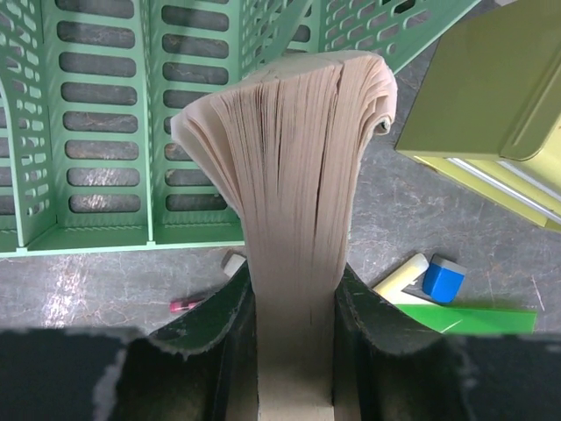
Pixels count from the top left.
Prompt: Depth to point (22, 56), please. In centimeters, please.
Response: 26.8

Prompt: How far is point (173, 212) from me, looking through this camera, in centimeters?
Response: 36.3

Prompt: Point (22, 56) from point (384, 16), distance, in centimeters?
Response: 25.3

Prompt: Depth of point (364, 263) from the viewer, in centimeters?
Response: 44.0

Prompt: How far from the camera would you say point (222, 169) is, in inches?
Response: 4.1

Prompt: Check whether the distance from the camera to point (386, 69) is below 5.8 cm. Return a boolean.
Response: False

